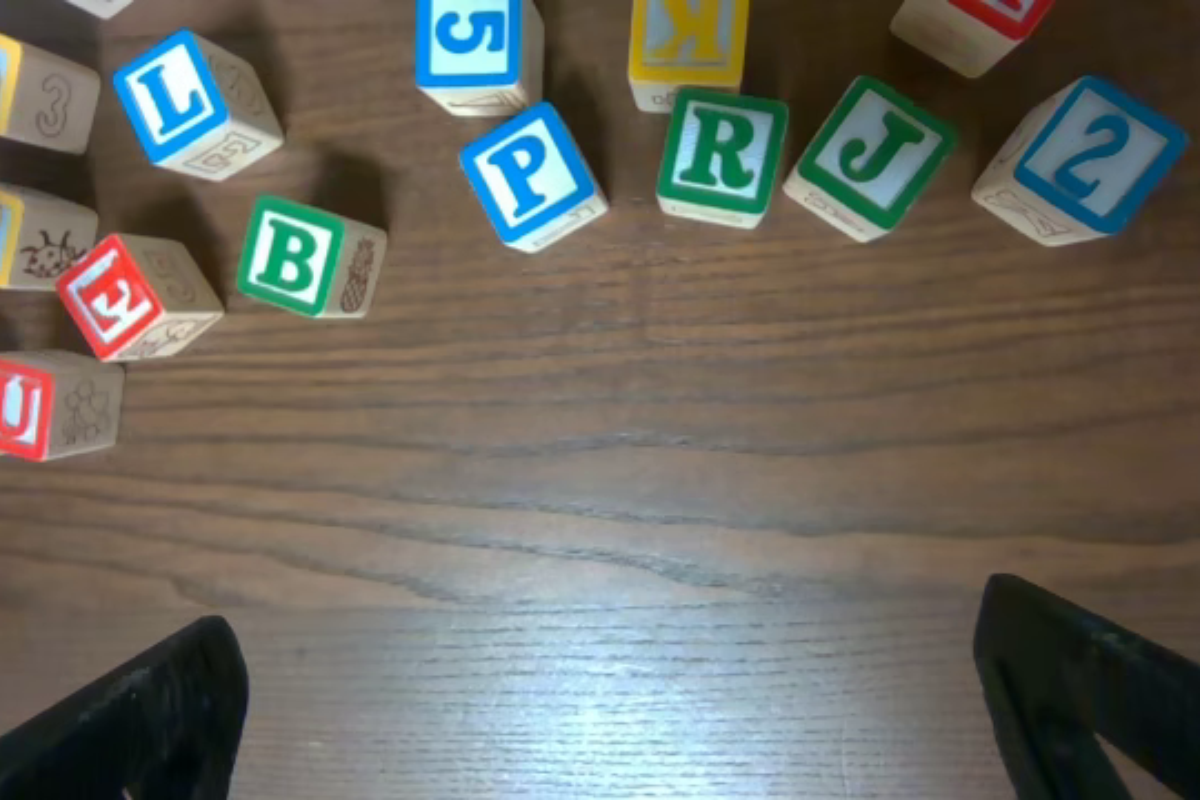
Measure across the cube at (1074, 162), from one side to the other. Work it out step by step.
True size ≈ 3.4 cm
Edges: (1024, 123), (1136, 210)
Size in pixels = √((1136 − 1024)² + (210 − 123)²) = 142 px
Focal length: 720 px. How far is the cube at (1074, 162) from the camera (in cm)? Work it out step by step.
Distance from the camera = focal length × true size ÷ size in pixels = 720 × 3.4 ÷ 142 = 17.2 cm
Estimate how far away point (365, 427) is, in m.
0.25
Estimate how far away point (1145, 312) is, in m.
0.20
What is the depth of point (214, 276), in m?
0.25
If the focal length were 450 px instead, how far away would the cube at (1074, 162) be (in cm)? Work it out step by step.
Distance from the camera = focal length × true size ÷ size in pixels = 450 × 3.4 ÷ 142 = 10.8 cm
